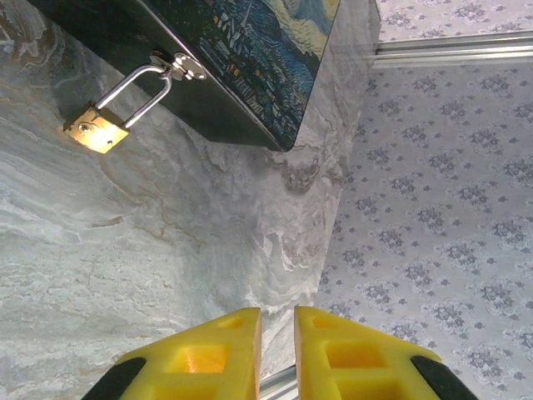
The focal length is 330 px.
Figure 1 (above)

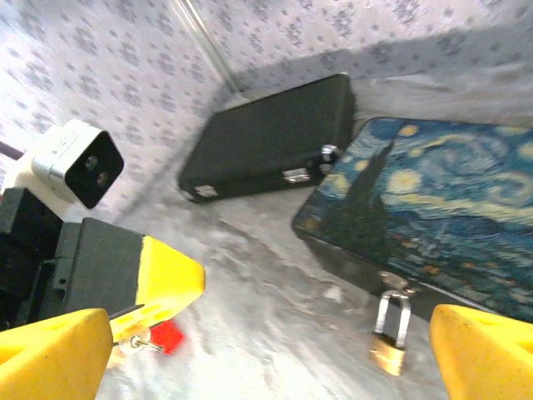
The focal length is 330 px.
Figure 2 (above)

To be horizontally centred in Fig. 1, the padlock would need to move right.
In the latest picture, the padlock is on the right.
